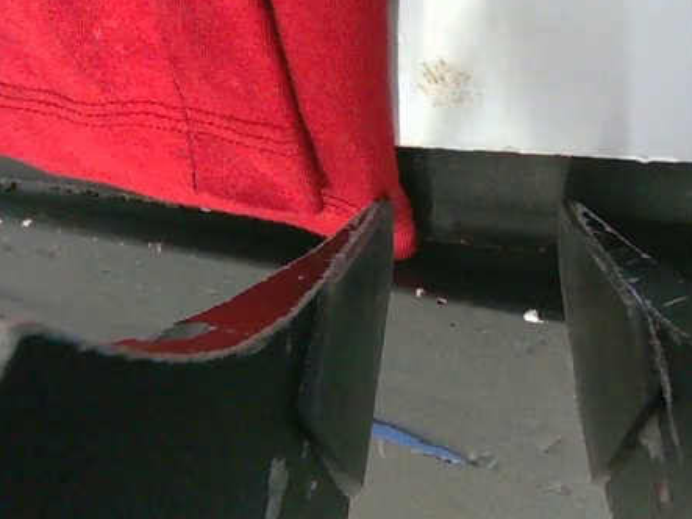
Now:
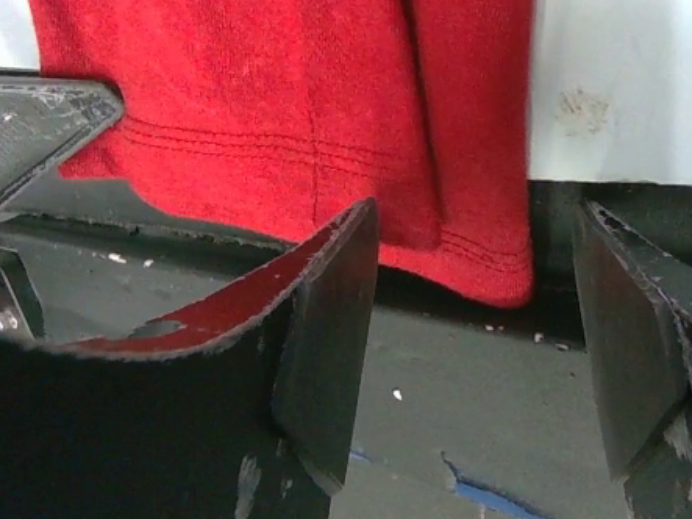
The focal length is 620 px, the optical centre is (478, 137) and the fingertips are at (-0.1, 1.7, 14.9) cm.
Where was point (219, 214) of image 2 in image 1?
[99, 176]
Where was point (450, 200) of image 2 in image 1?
[324, 165]
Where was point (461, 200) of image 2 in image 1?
[335, 165]
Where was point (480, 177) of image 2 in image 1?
[351, 143]
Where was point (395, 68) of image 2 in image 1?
[255, 36]
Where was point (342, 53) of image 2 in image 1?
[198, 19]
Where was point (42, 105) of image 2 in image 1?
out of view
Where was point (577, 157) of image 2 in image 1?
[444, 125]
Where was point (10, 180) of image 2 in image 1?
out of view
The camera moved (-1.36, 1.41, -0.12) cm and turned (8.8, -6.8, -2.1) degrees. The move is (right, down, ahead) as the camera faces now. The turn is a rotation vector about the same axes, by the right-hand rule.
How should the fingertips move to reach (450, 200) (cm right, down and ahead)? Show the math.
Same point in image 1: (324, 165)
Lens distortion: small
With the camera's turn undone = (324, 165) rotated by (-8.8, 6.8, 2.1) degrees = (396, 256)
Disparity in y = 256 − 200 = 56 px
Pixels from centre = 256 − 137 = 119 px
Depth = (focal length × move down − pixels from centre × move ahead) / disparity = (620 × 1.41 − 119 × (-0.12)) / 56 = (874.2 − (-14.28)) / 56 = 888.48 / 56 = 15.9 cm
Right of the camera = (x − centre x) × depth / focal length = (450 − 478) × 15.9 / 620 = -0.7 cm
Down from the camera = (y − centre y) × depth / focal length = (200 − 137) × 15.9 / 620 = 1.6 cm
Offset = (right, down, depth) − fingertips = (-0.7, 1.6, 15.9) − (-0.1, 1.7, 14.9) = (-0.6, -0.1, 1.0) cm
If I closed now, would that point be between the fingertips? maybe
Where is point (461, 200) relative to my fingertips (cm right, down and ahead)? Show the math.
Same point in image 1: (335, 165)
Lens distortion: small
With the camera's turn undone = (335, 165) rotated by (-8.8, 6.8, 2.1) degrees = (406, 256)
Disparity in y = 256 − 200 = 56 px
Pixels from centre = 256 − 137 = 119 px
Depth = (focal length × move down − pixels from centre × move ahead) / disparity = (620 × 1.41 − 119 × (-0.12)) / 56 = (874.2 − (-14.28)) / 56 = 888.48 / 56 = 15.9 cm
Right of the camera = (x − centre x) × depth / focal length = (461 − 478) × 15.9 / 620 = -0.4 cm
Down from the camera = (y − centre y) × depth / focal length = (200 − 137) × 15.9 / 620 = 1.6 cm
Offset = (right, down, depth) − fingertips = (-0.4, 1.6, 15.9) − (-0.1, 1.7, 14.9) = (-0.3, -0.1, 1.0) cm
If I closed now, would that point be between the fingertips? maybe
